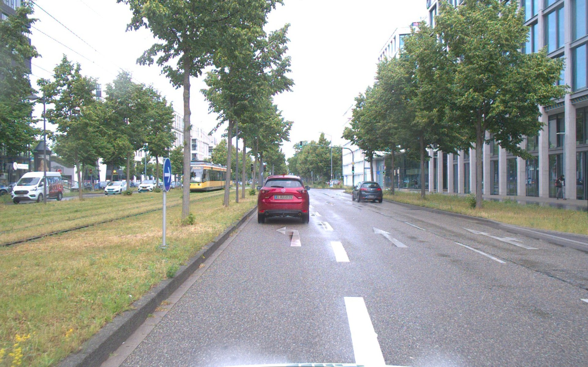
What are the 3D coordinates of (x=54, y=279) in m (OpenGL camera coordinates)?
(-3.39, -1.31, -6.84)

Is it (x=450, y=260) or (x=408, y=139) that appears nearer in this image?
(x=450, y=260)

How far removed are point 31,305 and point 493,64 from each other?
20.7 m

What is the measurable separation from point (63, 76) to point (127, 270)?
30285mm

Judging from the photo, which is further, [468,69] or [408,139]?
[408,139]

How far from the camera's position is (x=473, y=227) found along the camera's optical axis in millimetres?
16229

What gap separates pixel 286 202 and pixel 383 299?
33.8 ft

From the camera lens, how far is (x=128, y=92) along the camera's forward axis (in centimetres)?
4253

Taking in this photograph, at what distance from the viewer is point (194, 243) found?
10.4 meters

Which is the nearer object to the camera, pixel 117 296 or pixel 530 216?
pixel 117 296

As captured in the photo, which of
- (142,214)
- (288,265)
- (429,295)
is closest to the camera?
(429,295)

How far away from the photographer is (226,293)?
6.92m

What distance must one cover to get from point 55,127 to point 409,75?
78.3 ft

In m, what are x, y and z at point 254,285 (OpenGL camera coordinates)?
(-0.67, -1.49, -7.38)

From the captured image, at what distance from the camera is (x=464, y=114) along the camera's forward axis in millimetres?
24663

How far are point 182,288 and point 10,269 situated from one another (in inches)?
120

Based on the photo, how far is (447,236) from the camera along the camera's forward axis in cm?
1396

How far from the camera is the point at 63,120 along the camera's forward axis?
34845 mm

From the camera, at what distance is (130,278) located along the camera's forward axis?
6.79 metres

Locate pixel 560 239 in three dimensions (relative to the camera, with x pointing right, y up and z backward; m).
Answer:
(6.98, -1.49, -13.18)

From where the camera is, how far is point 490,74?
2170 centimetres

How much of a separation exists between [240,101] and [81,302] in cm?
1893

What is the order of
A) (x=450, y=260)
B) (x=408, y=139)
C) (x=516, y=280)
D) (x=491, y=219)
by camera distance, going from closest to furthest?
(x=516, y=280), (x=450, y=260), (x=491, y=219), (x=408, y=139)
